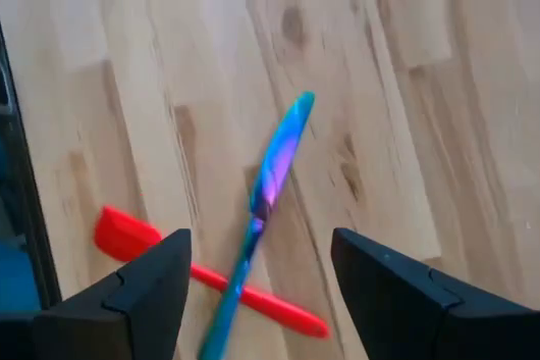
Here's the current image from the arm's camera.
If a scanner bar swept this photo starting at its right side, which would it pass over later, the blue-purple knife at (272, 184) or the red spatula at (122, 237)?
the red spatula
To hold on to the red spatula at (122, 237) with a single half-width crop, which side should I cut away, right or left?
right
